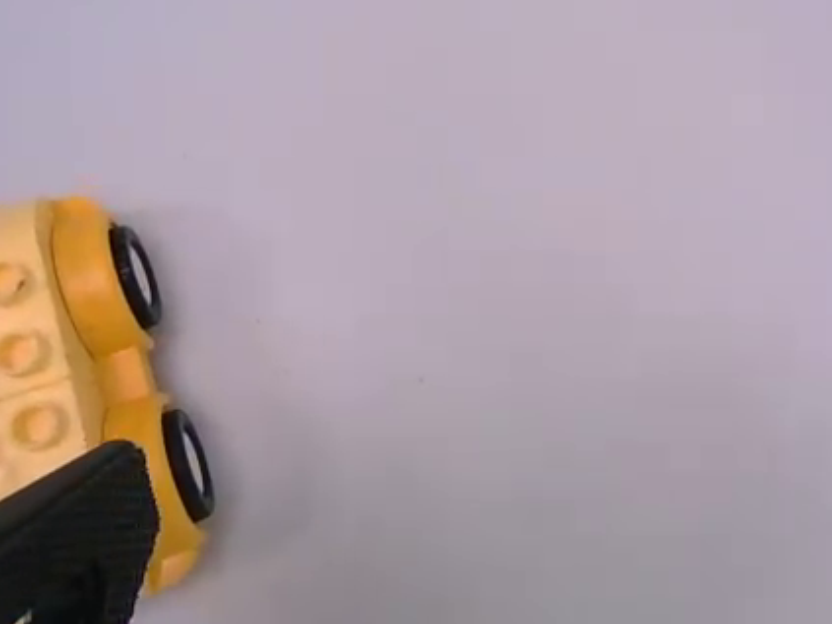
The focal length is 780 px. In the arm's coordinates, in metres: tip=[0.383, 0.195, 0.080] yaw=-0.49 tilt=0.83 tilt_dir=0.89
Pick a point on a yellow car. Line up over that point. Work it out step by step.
Yellow car: at (2, 376)
Where the gripper would land: (434, 483)
Offset right in the image ≈ -0.093 m
Offset up in the image ≈ 0.021 m
Image right, in the arm's axes = (cos(yaw), sin(yaw)) = (cos(-0.49), sin(-0.49)) = (0.882, -0.471)
Image up, in the arm's axes = (-sin(yaw), cos(yaw)) = (0.471, 0.882)
Move = offset right * image right + offset up * image up = -0.093 * (0.882, -0.471) + 0.021 * (0.471, 0.882) = (-0.072, 0.062) m
Goal = tip + move = (0.383, 0.195) + (-0.072, 0.062) = (0.311, 0.257) m
Length of the move = sqrt((-0.072)^2 + 0.062^2) = 0.095 m
Already lined up (within 0.02 m)? 0.095 >= 0.02, so no
